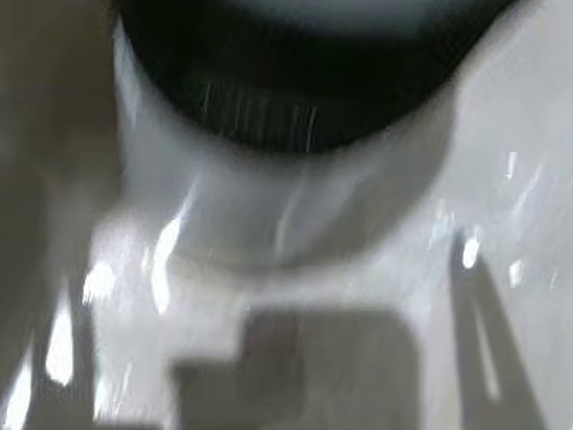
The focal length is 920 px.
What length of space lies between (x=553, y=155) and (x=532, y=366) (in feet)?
0.211

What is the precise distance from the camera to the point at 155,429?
260 mm

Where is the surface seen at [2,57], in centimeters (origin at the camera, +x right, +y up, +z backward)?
(-8.9, 5.0, -27.5)

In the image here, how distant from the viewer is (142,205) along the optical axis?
27.1 centimetres

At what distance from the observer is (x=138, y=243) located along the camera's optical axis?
26.9cm

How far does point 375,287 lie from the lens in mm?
277

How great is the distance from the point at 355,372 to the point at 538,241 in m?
0.068

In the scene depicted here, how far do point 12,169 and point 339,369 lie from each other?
0.113 meters

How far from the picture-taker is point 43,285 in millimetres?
263

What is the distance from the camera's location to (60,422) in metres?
0.256

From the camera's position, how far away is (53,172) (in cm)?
27.0

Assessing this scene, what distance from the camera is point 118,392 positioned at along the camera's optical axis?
0.854 ft

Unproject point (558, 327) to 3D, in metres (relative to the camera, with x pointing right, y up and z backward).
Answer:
(0.077, -0.032, -0.281)

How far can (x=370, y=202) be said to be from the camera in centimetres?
28.1

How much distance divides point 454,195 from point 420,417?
0.066m

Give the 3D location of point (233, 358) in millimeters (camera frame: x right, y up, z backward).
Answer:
(-16, -40, -267)
